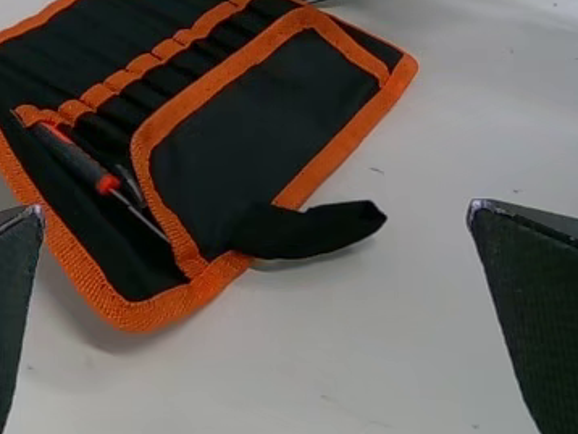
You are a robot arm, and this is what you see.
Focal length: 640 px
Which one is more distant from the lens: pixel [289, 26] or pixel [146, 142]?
Pixel [289, 26]
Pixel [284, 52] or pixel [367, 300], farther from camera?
Pixel [284, 52]
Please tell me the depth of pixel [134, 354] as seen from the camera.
19.8 centimetres
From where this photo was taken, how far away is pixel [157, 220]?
22.0 centimetres
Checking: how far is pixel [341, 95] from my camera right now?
28.6 centimetres
